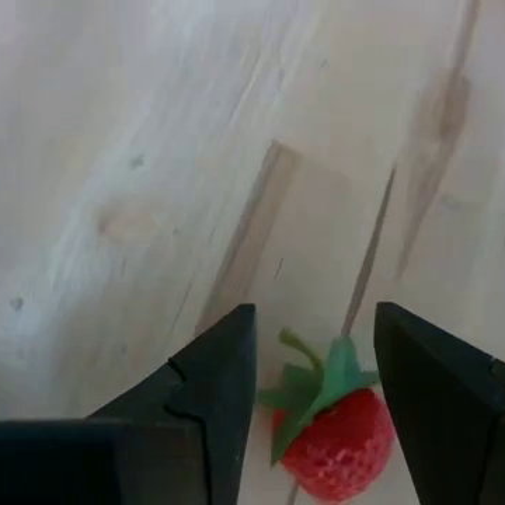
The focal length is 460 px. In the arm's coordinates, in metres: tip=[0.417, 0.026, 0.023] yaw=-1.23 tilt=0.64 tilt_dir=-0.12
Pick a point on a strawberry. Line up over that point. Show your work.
Strawberry: pixel (337, 434)
Going straight down, the gripper lands at: (283, 331)
Gap right in the image ≈ 0.007 m
Gap up in the image ≈ -0.026 m
Image right, in the arm's axes = (cos(yaw), sin(yaw)) = (cos(-1.23), sin(-1.23)) = (0.334, -0.942)
Image up, in the arm's axes = (-sin(yaw), cos(yaw)) = (0.942, 0.334)
Move = gap right × image right + gap up × image up = 0.007 × (0.334, -0.942) + (-0.026) × (0.942, 0.334) = (-0.022, -0.015) m
Goal = tip + move = (0.417, 0.026) + (-0.022, -0.015) = (0.395, 0.011) m
Distance to move = √((-0.022)² + (-0.015)²) = 0.027 m
Lined up before the move (within 0.02 m)? 0.027 ≥ 0.02, so no
